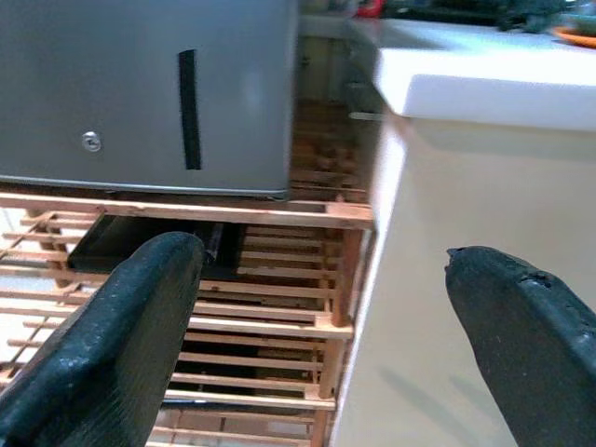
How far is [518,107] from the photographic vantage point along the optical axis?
11.60 inches

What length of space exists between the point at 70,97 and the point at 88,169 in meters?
0.076

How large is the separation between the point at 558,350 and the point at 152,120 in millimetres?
382

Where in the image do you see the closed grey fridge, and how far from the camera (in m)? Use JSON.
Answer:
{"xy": [140, 88], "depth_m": 0.356}

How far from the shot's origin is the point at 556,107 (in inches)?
11.56

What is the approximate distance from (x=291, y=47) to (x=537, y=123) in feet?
0.710

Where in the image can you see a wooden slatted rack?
[278, 278]

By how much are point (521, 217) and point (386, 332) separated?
0.713 ft

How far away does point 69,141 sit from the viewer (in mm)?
387

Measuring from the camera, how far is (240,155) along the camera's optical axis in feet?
1.288

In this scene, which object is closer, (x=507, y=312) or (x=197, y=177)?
(x=507, y=312)

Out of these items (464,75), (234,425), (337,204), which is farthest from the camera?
(234,425)

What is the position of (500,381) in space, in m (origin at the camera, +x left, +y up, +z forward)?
(-0.044, -0.035, 0.081)

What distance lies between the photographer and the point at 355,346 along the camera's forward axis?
514mm

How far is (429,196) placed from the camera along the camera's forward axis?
36.1 cm

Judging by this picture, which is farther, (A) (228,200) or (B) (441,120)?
(A) (228,200)

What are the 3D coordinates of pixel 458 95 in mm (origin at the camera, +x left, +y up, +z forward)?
(-127, 98, 294)

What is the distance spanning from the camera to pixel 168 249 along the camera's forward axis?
8.1 cm

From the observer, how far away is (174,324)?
82mm
